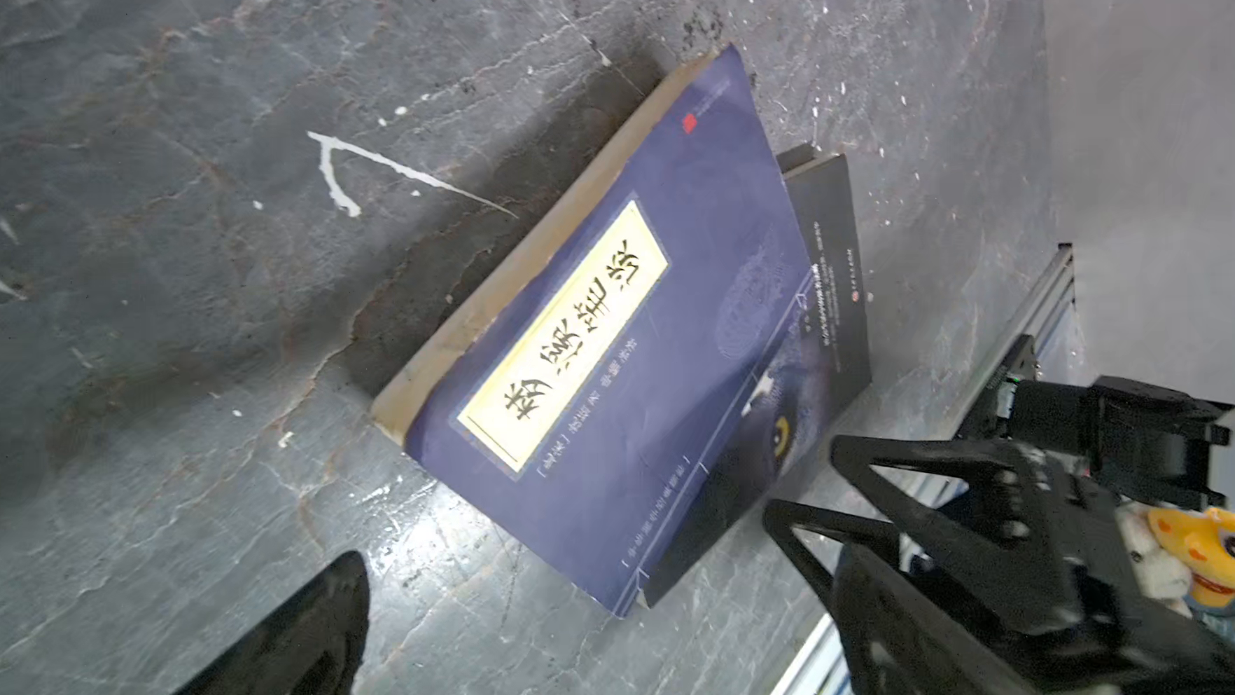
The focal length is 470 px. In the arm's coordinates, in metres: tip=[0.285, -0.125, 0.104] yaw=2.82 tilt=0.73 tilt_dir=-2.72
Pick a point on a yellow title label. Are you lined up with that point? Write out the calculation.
Yellow title label: pixel (542, 373)
Going straight down, the gripper lands at: (491, 487)
Offset right in the picture ≈ 0.016 m
Offset up in the picture ≈ 0.033 m
Picture right, in the arm's axes = (cos(yaw), sin(yaw)) = (cos(2.82), sin(2.82)) = (-0.949, 0.316)
Picture up, in the arm's axes = (-sin(yaw), cos(yaw)) = (-0.316, -0.949)
Move = offset right × picture right + offset up × picture up = 0.016 × (-0.949, 0.316) + 0.033 × (-0.316, -0.949) = (-0.026, -0.026) m
Target = tip + move = (0.285, -0.125) + (-0.026, -0.026) = (0.259, -0.151) m
Length of the move = √((-0.026)² + (-0.026)²) = 0.037 m
Lined up (within 0.02 m)? 0.037 ≥ 0.02, so no
